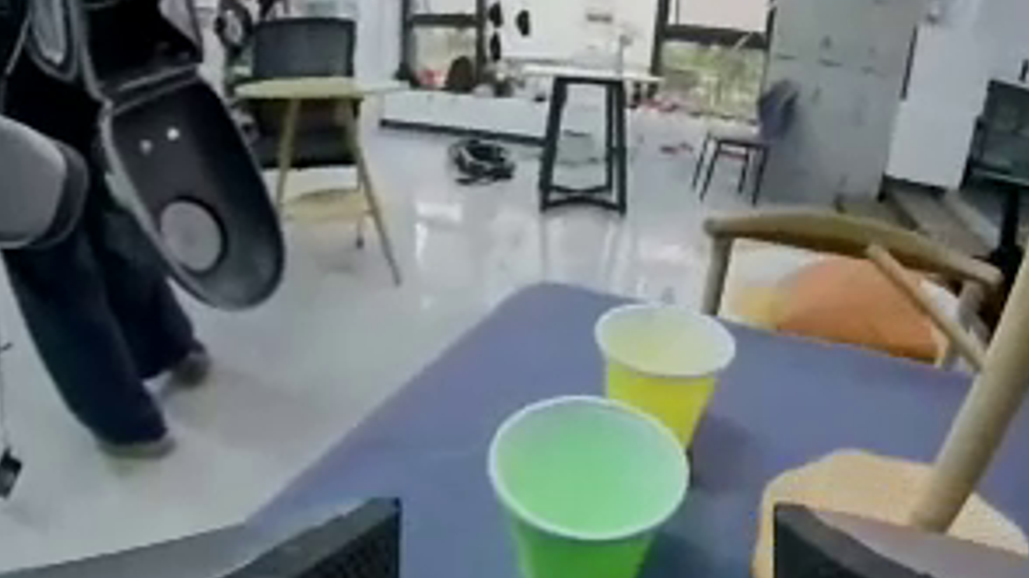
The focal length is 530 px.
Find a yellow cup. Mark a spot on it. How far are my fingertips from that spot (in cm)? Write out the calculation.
Where the fingertips would meet: at (547, 505), depth ≈ 10.7 cm
Yellow cup: at (666, 355), depth ≈ 30.4 cm
Forward = object depth − fingertip depth = 30.4 − 10.7 = 19.7 cm
Right of the fingertips ≈ 5.7 cm
Down from the fingertips ≈ 0.5 cm
Straight-line distance = √(forward² + right² + down²) = √(19.7² + 5.7² + 0.5²) = 20.5 cm
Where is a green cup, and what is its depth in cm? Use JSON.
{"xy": [589, 474], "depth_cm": 21.7}
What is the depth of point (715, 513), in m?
0.259
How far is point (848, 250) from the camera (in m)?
0.676
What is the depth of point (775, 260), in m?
1.614
